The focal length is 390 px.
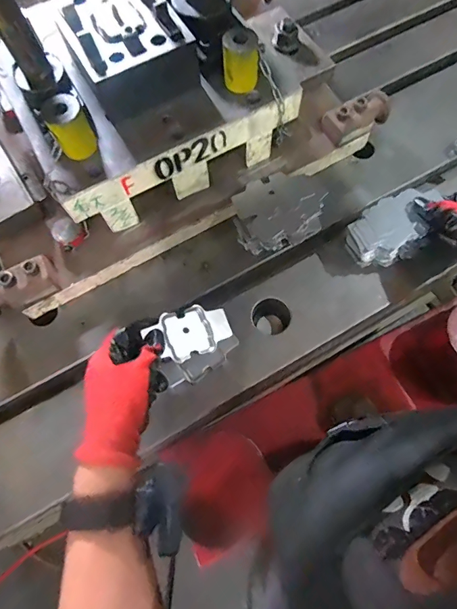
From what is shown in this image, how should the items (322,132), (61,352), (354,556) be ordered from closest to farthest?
(354,556)
(61,352)
(322,132)

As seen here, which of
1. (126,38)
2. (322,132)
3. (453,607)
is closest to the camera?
(453,607)

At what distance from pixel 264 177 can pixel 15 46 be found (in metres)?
0.32

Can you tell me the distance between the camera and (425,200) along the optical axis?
49.1 centimetres

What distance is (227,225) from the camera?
0.55 m

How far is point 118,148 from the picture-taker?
1.509 feet

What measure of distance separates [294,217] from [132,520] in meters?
0.39

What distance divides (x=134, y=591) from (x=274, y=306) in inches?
14.54

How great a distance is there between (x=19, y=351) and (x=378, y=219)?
508mm

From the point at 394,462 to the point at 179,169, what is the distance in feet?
1.32

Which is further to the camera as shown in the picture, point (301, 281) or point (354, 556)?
point (301, 281)

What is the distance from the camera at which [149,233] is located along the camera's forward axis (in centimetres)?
53.7

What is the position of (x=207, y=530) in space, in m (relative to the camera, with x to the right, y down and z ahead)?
(-0.023, 0.254, 0.436)

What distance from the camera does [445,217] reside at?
462 mm

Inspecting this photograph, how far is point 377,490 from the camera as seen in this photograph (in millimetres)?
238

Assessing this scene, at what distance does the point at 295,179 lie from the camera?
52.5 centimetres

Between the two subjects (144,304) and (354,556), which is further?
(144,304)

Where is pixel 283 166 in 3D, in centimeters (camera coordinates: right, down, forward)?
(8.2, -20.5, 56.8)

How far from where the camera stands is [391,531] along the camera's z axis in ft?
0.68

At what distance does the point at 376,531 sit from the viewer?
21.1 cm

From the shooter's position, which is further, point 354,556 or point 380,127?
point 380,127

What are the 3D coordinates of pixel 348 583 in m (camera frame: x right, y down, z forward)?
(0.060, 0.140, 0.194)

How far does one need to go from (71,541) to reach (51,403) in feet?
0.66
